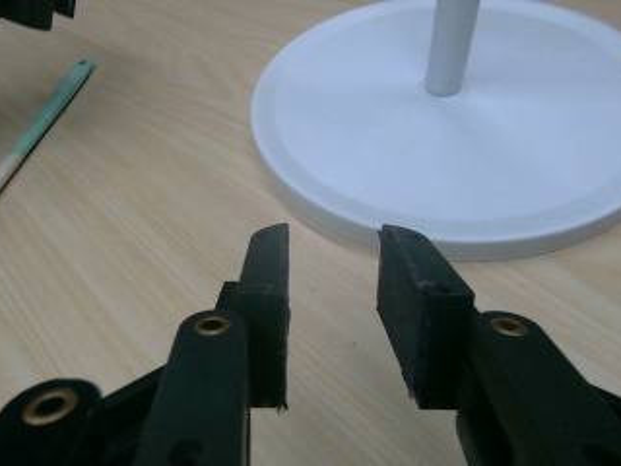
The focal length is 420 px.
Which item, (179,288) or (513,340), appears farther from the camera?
(179,288)

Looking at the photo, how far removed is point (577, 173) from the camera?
179 mm

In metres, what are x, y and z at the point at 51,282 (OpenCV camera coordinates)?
(-0.119, 0.023, 0.189)

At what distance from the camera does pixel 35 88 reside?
0.984 ft

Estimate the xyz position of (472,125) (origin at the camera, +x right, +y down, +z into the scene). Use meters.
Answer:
(0.078, -0.052, 0.205)

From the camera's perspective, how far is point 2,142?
0.863 ft

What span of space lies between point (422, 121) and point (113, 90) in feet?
0.69

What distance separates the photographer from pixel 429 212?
176 millimetres

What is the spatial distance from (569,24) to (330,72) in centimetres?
14.1

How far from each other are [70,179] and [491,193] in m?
0.22

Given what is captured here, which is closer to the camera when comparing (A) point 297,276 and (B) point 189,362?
(B) point 189,362

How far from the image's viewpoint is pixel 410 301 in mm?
78

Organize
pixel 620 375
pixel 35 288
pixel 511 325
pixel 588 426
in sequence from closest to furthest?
pixel 588 426 < pixel 511 325 < pixel 620 375 < pixel 35 288

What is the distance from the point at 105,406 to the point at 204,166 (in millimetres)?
178

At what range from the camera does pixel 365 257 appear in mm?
179

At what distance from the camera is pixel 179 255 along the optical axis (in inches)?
7.51

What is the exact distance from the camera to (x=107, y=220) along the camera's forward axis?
0.688ft

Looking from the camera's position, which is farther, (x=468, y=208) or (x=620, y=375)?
(x=468, y=208)

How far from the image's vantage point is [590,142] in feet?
0.62

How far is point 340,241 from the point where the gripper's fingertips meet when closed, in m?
0.07

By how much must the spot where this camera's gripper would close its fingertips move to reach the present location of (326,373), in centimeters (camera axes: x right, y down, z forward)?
(0.0, 4.4, 3.8)

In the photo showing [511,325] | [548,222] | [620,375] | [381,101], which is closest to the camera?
[511,325]

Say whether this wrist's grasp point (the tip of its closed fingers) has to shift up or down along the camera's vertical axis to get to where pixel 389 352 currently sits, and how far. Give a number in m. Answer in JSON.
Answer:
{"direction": "down", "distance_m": 0.037}

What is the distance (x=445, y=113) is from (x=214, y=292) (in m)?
0.14

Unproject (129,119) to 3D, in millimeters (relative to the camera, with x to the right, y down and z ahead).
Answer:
(-114, -71, 261)

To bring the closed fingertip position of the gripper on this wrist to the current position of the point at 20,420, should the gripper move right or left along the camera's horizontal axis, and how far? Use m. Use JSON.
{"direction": "left", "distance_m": 0.043}

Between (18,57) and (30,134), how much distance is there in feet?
0.43
